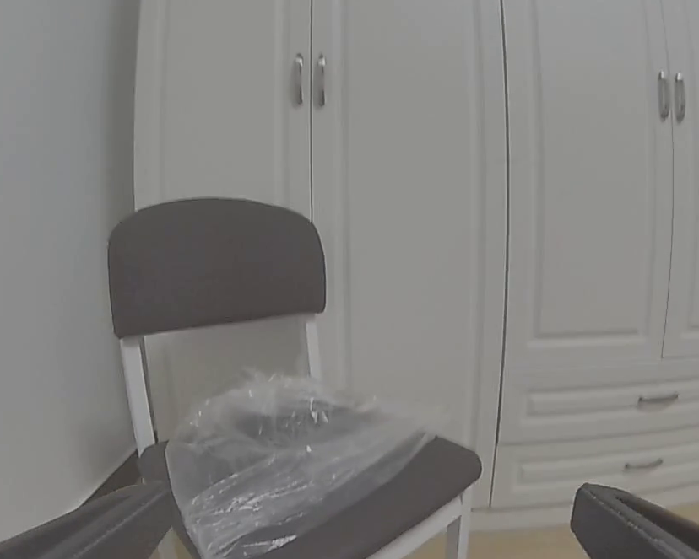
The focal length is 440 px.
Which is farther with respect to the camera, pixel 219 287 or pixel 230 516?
pixel 219 287

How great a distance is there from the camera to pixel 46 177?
0.868 m

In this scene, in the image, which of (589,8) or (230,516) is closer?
(230,516)

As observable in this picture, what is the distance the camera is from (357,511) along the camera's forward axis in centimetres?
45.6

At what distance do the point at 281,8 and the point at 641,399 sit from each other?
1185mm

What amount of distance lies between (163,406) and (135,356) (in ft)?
1.339

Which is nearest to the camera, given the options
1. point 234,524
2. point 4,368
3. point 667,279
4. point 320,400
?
point 234,524

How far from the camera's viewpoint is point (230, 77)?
843mm

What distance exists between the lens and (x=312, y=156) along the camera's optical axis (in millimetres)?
857

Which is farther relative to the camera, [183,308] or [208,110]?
[208,110]

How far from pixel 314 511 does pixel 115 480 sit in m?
0.960

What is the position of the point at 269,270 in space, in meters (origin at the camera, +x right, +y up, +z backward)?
(-0.137, 0.016, -0.742)

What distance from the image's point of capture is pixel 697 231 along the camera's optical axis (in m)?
0.819

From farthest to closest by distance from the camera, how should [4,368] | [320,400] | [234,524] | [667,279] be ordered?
[667,279], [4,368], [320,400], [234,524]

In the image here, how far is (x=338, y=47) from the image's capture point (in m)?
0.822

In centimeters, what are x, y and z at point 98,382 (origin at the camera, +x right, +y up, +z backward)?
(-67.2, -27.4, -106.3)

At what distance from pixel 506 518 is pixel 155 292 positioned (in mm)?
944

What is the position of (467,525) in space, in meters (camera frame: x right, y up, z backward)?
(0.172, -0.367, -0.583)

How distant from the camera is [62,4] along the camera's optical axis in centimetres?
83.1

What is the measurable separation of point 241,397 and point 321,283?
30.3cm

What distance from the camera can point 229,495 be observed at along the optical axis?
0.410 metres

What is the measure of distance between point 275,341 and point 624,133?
870mm

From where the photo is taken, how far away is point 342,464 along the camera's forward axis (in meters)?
0.484
